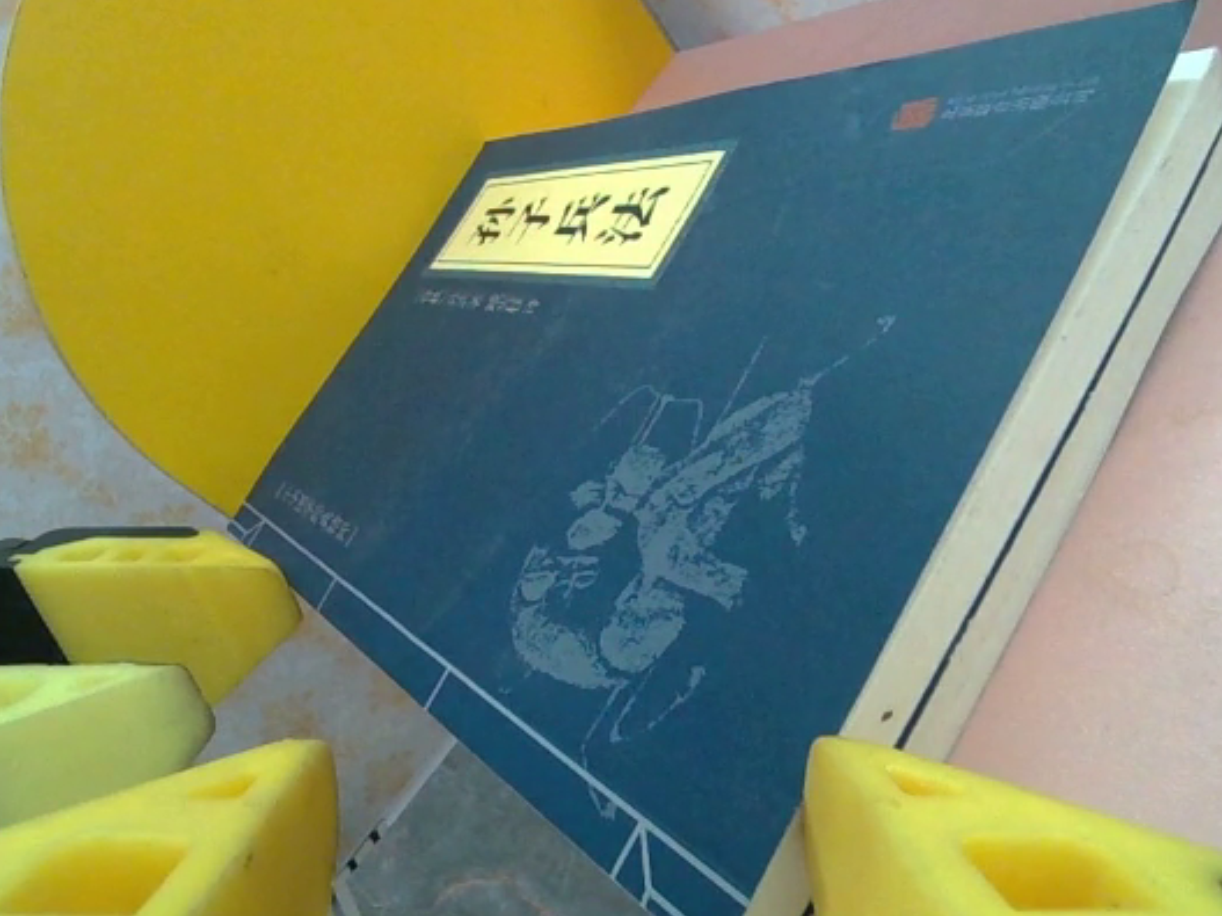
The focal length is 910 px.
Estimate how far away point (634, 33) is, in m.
0.283
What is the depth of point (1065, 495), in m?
0.113
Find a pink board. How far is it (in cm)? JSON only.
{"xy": [1162, 634], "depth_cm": 10.0}
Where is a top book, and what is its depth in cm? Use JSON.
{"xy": [791, 425], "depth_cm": 12.6}
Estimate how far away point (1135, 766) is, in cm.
9.4
